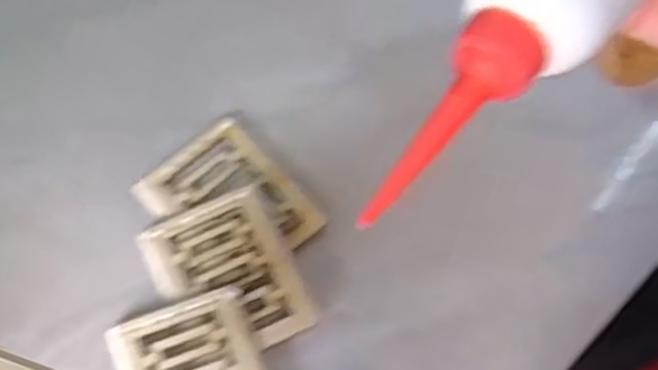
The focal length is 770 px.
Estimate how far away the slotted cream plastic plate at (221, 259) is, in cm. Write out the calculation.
Edge pixels: (203, 203), (265, 348)
True span ~ 8.0 cm
Span in pixels = sqrt((265 - 203)**2 + (348 - 203)**2) = 158 px
Depth = focal length * true span / span in pixels = 770 * 8.0 / 158 = 39.0 cm
